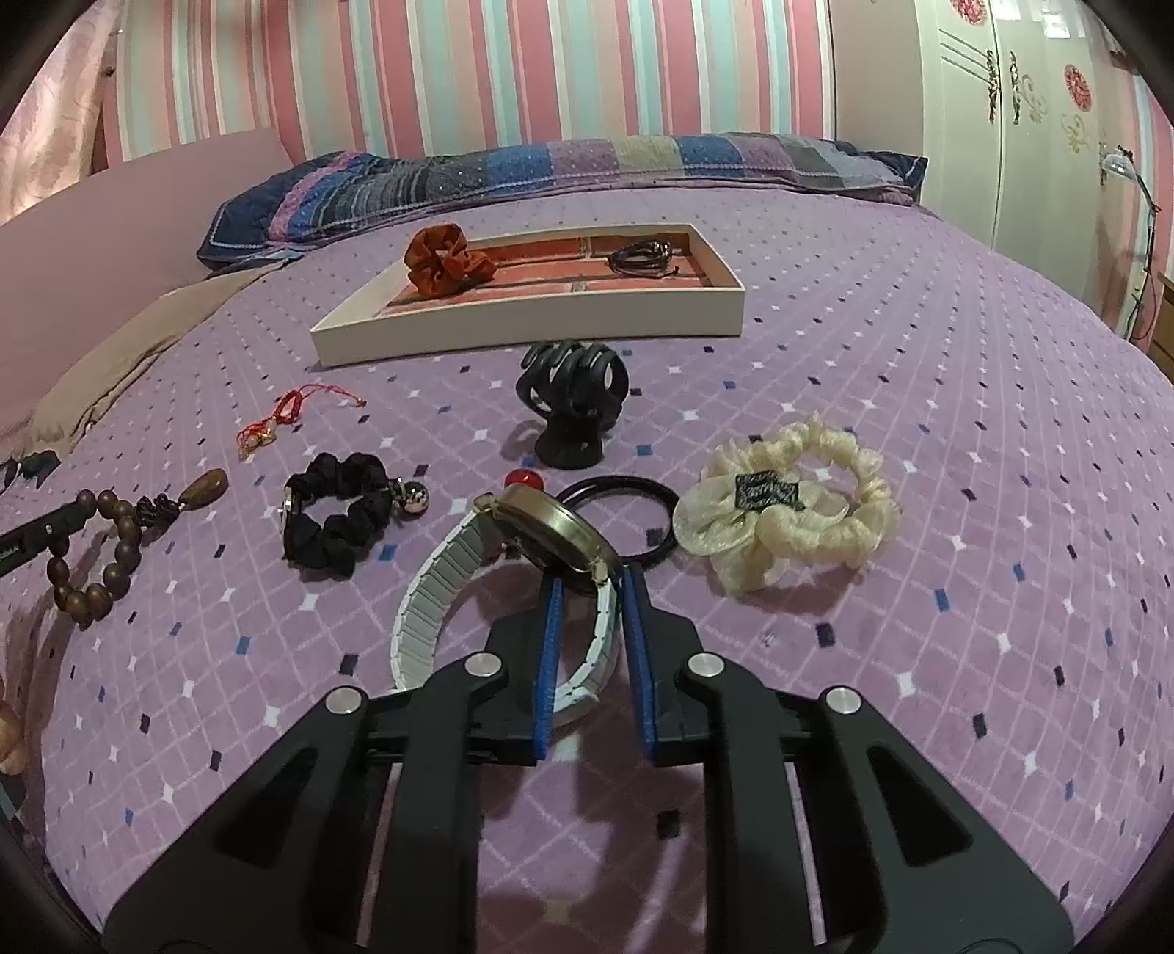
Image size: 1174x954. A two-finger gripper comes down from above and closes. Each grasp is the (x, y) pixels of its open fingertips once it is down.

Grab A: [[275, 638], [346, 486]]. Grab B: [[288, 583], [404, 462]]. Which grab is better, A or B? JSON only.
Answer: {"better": "B", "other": "finger_hits_object"}

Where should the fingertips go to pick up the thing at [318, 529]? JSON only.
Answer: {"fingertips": [[289, 586], [390, 455]]}

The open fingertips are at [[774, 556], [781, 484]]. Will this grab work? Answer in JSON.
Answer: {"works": false, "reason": "too_narrow"}

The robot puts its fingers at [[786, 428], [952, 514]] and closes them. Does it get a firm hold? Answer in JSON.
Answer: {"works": false, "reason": "slips"}

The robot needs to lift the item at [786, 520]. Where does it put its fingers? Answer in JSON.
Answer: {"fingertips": [[703, 459], [880, 580]]}

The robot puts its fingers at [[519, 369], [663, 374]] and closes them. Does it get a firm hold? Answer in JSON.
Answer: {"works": false, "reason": "misses"}

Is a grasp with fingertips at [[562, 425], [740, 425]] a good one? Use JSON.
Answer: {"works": false, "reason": "finger_hits_object"}

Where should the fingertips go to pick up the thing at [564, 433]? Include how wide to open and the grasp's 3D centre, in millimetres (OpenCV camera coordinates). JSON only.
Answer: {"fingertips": [[501, 418], [652, 400]], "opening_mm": 71, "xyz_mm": [-4, -27, 211]}

